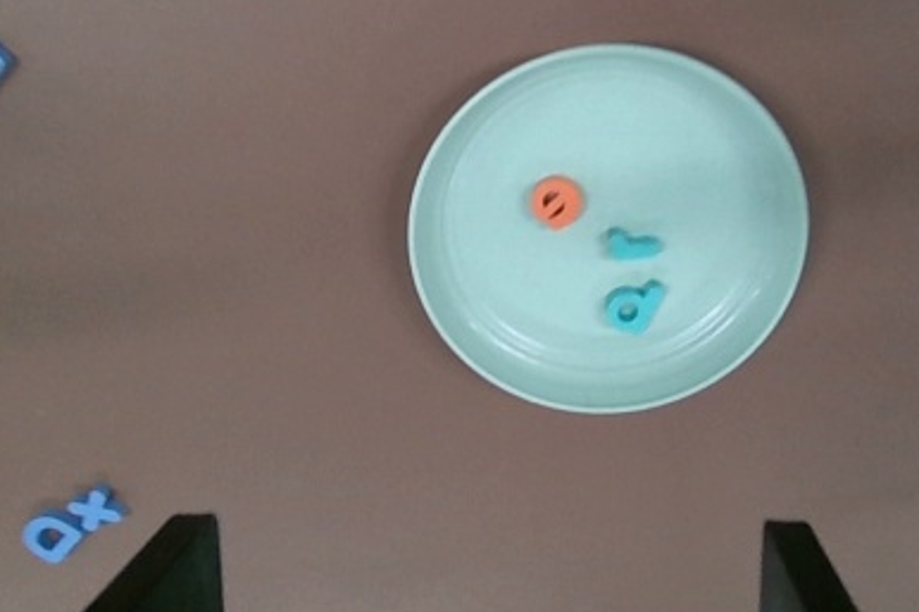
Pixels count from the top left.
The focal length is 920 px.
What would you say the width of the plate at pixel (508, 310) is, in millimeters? About 199 mm across.
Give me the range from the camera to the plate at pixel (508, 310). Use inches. Around 19.4 in.
